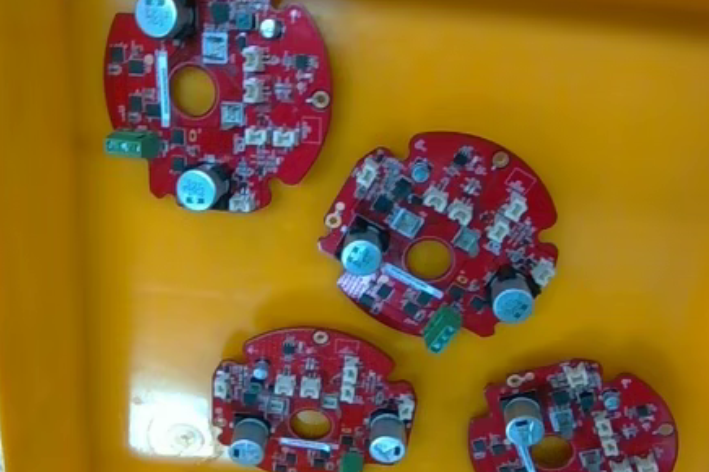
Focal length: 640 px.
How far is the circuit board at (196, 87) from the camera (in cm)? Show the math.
True span ≈ 9.0 cm
Edge pixels: (104, 87), (330, 87)
Span in the image = 330 - 104 = 226 px
Depth = focal length · true span / span in the image = 640 · 9.0 / 226 = 25.5 cm
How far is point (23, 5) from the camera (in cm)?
22.0
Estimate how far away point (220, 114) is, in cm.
24.5
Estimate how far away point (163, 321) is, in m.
0.289
